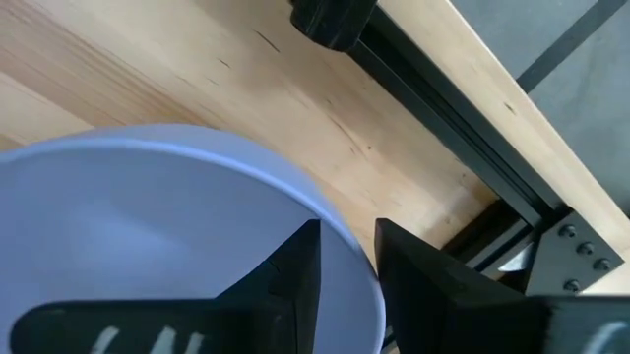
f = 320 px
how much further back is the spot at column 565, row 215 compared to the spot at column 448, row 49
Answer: 2.3 cm
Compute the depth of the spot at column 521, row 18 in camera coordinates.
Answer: 97.0 cm
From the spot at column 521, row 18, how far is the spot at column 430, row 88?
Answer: 110.2 cm
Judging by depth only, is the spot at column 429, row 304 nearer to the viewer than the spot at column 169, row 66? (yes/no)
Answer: yes
